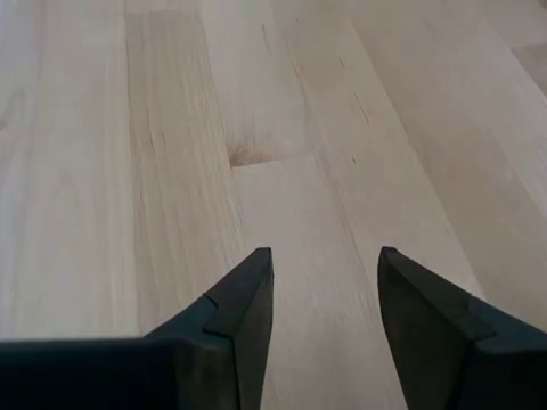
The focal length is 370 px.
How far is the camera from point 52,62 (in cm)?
21.6

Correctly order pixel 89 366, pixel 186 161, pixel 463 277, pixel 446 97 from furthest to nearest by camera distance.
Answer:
pixel 446 97
pixel 186 161
pixel 463 277
pixel 89 366

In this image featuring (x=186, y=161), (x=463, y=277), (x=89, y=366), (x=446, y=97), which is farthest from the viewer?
(x=446, y=97)

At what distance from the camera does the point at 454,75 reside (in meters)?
0.214

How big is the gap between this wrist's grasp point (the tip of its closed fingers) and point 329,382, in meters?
0.055

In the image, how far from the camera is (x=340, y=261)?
0.521 feet

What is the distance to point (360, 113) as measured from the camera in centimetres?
19.9

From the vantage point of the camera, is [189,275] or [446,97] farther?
[446,97]

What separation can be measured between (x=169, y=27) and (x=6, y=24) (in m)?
0.097

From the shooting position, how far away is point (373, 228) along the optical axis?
16.6 centimetres

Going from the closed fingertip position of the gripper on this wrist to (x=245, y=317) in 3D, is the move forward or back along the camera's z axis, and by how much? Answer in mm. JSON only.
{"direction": "back", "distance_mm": 42}

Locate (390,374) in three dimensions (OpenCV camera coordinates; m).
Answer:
(0.044, 0.064, 0.137)

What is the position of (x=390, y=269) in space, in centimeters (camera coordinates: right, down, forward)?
(3.0, 1.7, 9.4)

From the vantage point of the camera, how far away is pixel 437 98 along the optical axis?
205 mm

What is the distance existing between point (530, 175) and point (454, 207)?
0.049 meters

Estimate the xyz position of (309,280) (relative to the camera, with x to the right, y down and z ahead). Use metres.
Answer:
(0.015, 0.032, 0.155)

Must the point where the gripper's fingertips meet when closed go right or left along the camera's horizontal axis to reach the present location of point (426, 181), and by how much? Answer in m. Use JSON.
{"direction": "right", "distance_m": 0.059}

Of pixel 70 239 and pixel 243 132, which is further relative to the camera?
pixel 243 132

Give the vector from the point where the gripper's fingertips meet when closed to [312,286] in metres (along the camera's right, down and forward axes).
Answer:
(0.000, 0.015, 0.045)

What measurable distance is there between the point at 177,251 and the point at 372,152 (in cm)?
10.6

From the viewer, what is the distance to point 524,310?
14.8cm

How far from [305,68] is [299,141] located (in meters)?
0.054

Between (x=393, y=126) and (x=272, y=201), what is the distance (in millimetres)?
79

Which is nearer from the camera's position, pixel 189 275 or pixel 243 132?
pixel 189 275

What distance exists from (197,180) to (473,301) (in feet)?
0.442

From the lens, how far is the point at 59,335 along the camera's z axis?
144 mm

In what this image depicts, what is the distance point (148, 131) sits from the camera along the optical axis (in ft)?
0.629
